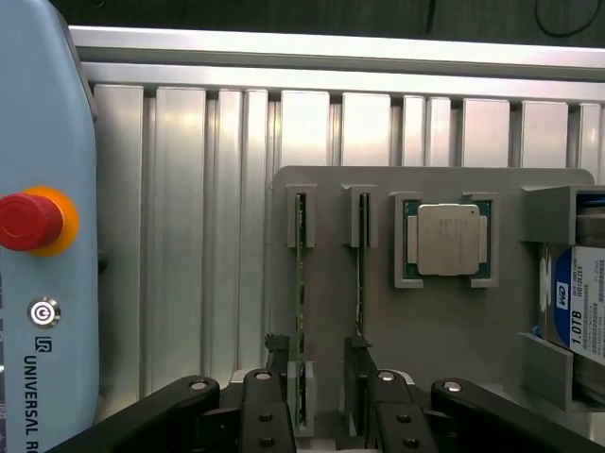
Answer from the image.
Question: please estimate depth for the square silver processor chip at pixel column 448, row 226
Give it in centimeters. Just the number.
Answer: 22.2

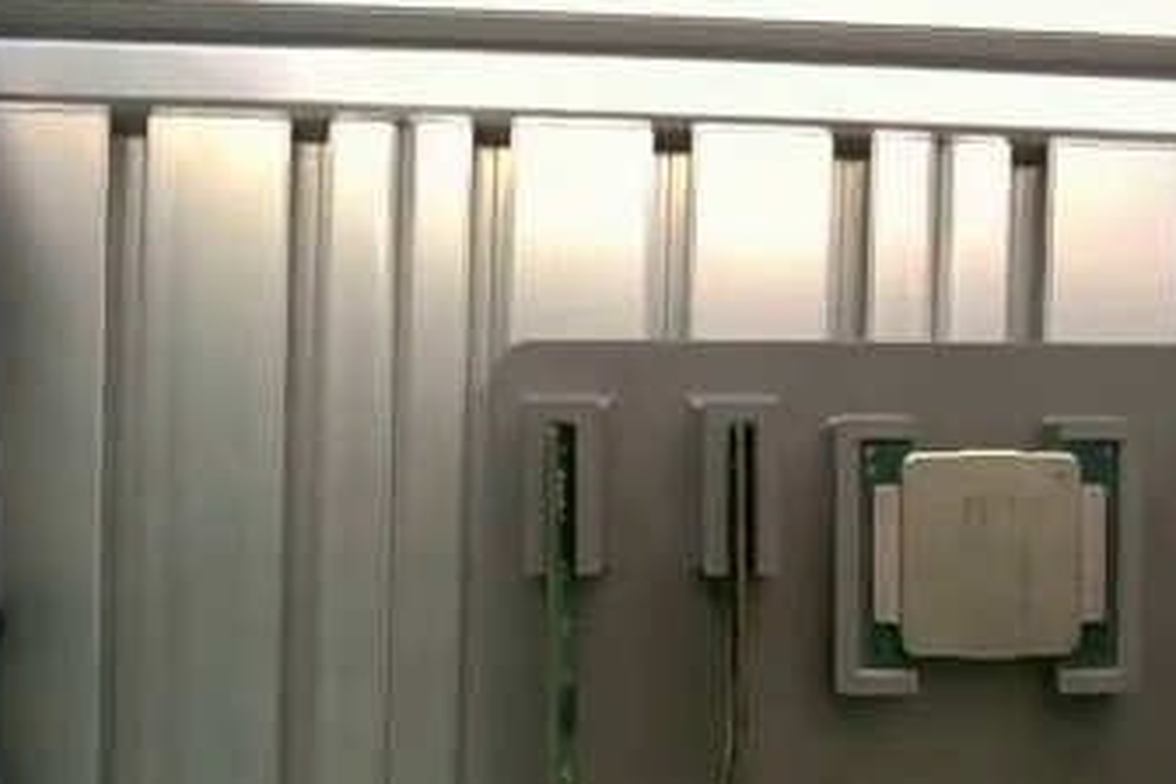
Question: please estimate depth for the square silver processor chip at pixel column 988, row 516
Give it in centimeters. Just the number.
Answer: 28.6

